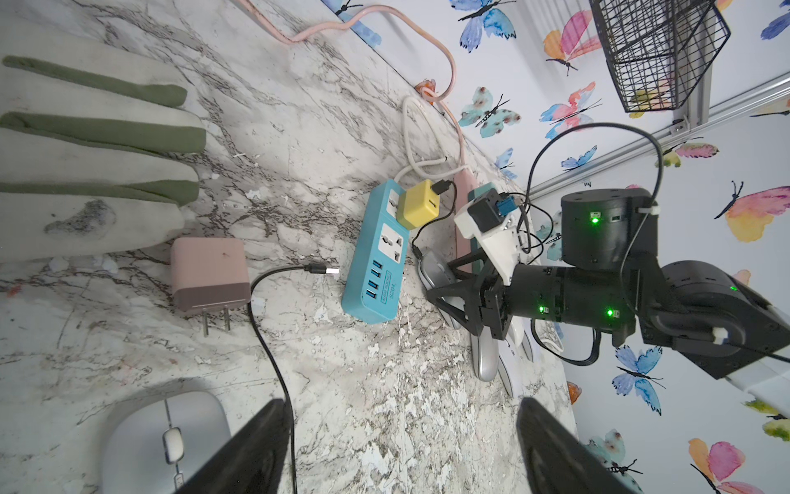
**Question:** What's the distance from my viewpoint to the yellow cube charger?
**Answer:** 302 mm

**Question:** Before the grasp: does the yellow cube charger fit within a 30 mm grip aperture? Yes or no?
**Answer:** No

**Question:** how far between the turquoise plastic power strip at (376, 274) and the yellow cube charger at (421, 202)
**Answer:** 88 mm

